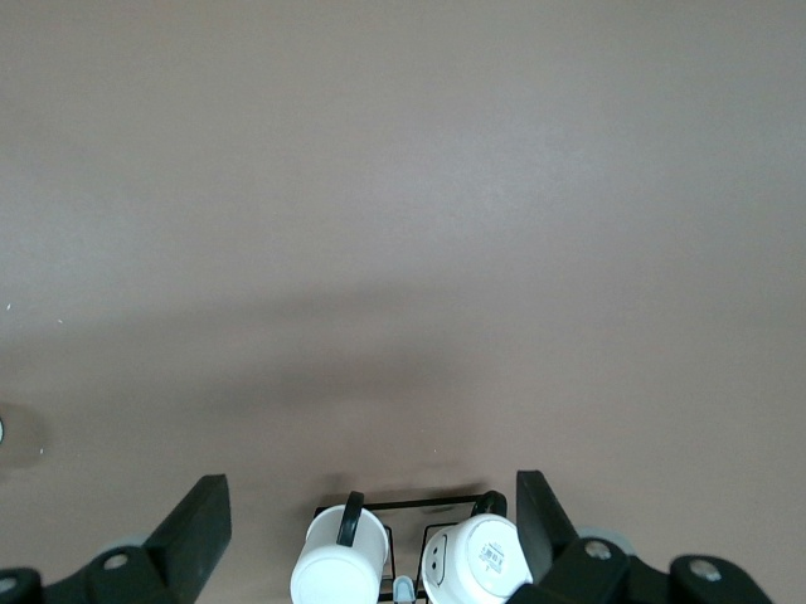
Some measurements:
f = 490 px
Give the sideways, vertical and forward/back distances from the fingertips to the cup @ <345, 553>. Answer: 0.045 m left, 0.216 m down, 0.283 m forward.
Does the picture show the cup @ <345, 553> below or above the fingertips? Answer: Below.
